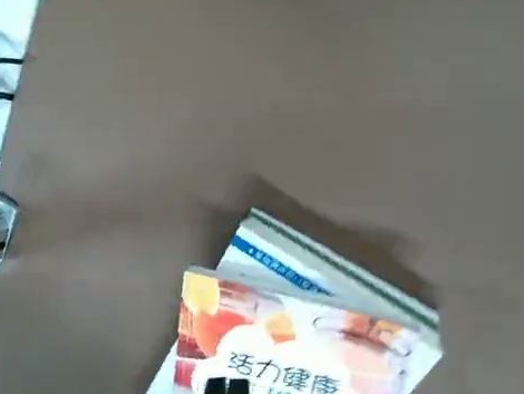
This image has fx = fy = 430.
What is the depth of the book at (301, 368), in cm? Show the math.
Actual size ≈ 16.9 cm
Edge pixels: (179, 339), (400, 392)
Apparent size = √((400 - 179)² + (392 - 339)²) = 227 px
Depth = focal length × actual size / apparent size = 430 × 16.9 / 227 = 32.0 cm
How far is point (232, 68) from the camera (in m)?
0.341
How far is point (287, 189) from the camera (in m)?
0.350
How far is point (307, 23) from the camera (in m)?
0.320
